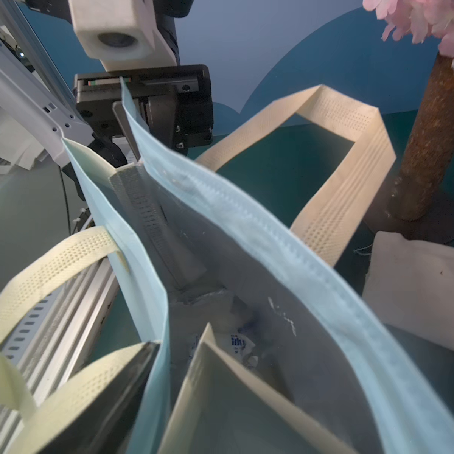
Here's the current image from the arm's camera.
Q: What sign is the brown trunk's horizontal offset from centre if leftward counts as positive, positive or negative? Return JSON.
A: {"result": "negative"}
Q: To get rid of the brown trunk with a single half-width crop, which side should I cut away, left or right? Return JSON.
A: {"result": "right"}
